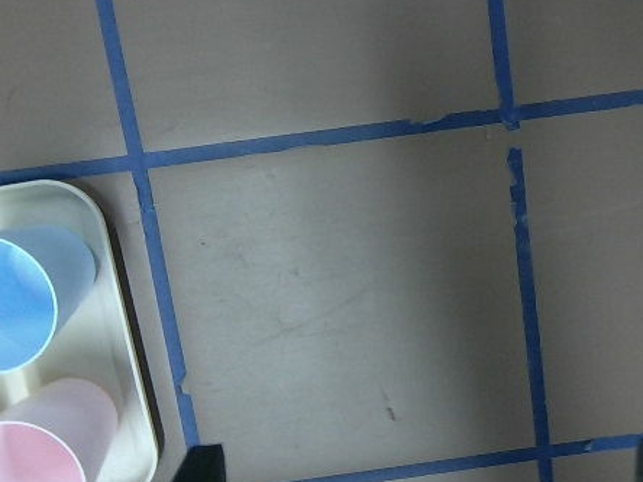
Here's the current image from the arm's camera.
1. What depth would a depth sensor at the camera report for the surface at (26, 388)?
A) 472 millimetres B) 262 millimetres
A
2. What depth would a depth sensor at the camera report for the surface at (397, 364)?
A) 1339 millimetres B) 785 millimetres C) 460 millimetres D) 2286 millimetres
C
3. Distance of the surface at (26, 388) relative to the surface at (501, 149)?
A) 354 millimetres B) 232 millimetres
A
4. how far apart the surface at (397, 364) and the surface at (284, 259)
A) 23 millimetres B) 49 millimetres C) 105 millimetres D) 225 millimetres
C
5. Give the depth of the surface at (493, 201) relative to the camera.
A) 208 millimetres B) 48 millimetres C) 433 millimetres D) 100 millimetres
C
